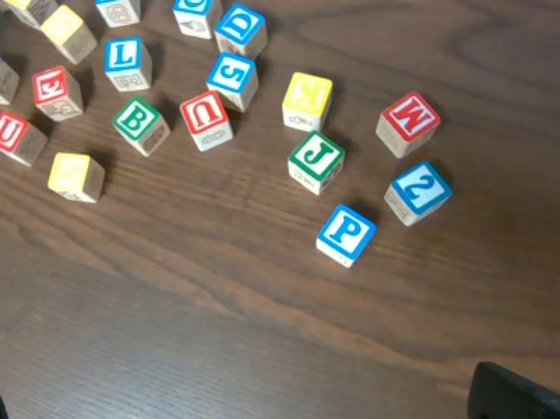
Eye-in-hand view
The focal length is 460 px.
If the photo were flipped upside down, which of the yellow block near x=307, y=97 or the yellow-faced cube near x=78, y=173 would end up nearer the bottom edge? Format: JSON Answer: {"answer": "the yellow block"}
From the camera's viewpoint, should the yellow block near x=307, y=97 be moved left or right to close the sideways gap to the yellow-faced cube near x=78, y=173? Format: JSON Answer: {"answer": "left"}
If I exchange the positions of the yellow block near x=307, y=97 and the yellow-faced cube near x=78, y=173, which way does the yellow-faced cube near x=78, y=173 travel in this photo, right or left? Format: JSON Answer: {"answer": "right"}
